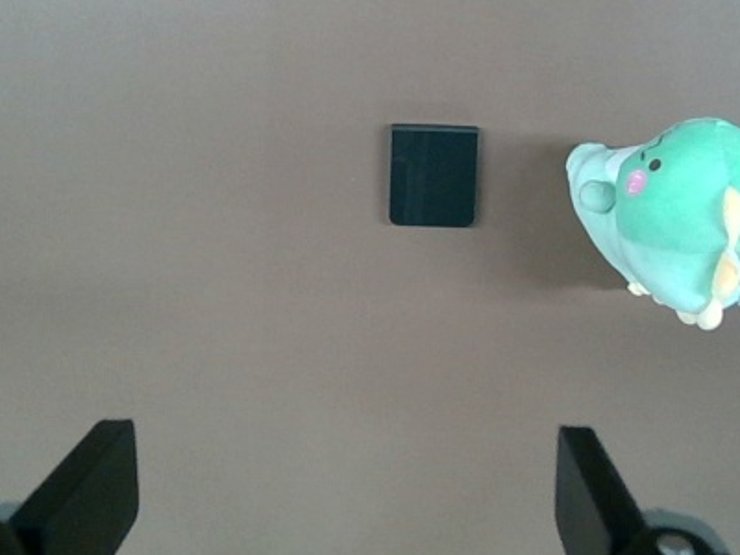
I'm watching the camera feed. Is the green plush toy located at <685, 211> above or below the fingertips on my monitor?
Above.
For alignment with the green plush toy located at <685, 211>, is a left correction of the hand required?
No.
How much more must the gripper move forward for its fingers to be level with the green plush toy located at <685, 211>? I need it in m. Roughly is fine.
0.27 m.
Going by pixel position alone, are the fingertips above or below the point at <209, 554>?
Above.
